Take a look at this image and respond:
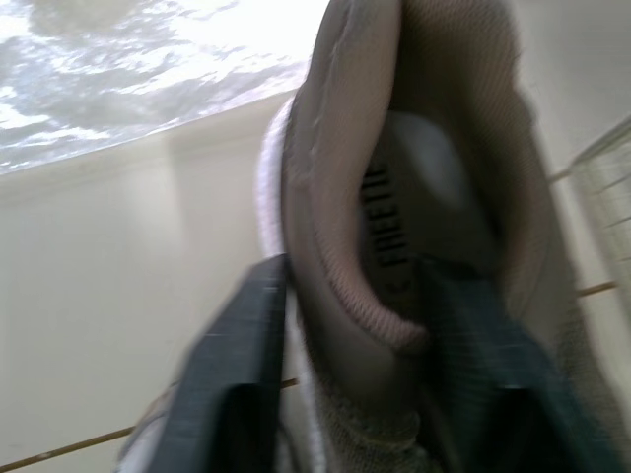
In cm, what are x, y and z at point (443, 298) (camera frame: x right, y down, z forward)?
(2.4, 1.2, 7.6)

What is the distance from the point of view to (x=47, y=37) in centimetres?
18.7

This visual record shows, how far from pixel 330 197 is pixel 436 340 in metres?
0.035

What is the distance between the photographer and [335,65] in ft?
0.255

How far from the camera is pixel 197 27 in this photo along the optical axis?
0.186 metres

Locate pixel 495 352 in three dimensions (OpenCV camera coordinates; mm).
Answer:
(28, 19, 61)

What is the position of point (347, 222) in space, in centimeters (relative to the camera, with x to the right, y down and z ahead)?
(0.6, -0.3, 8.4)

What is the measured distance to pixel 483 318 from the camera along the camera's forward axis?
67mm

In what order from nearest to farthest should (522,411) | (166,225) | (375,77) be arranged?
(522,411), (375,77), (166,225)

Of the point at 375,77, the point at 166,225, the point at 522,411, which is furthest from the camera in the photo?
the point at 166,225

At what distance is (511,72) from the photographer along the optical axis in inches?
3.17

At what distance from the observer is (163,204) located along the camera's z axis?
179 mm

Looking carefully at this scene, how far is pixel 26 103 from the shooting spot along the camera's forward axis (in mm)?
181

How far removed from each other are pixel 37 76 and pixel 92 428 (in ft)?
0.530

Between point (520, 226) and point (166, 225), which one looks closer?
point (520, 226)

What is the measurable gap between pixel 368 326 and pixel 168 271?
12.7cm

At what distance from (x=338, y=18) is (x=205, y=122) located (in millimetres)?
119

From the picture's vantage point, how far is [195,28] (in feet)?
0.609

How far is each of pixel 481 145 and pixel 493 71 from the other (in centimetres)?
1.6

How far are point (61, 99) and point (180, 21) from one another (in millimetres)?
67

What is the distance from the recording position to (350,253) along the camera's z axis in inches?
3.21

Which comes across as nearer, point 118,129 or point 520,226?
point 520,226

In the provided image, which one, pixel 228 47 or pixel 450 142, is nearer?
pixel 450 142
